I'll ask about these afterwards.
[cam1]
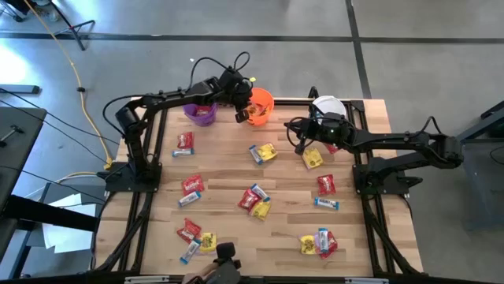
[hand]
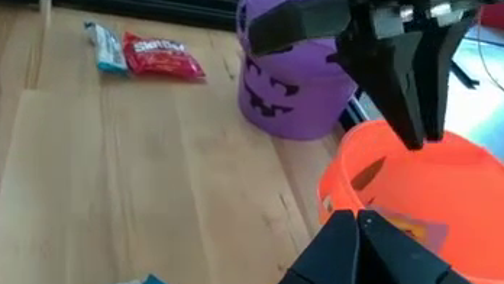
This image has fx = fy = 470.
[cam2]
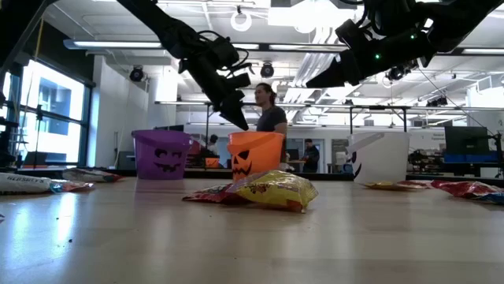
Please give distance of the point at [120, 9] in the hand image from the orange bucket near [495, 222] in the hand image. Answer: 19.3 in
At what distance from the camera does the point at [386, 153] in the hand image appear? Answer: 13.6 in
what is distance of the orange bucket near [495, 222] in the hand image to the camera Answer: 12.4 in
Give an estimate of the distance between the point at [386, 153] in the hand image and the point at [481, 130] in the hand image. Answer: 94.2 in
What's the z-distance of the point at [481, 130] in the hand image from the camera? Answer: 96.1 in
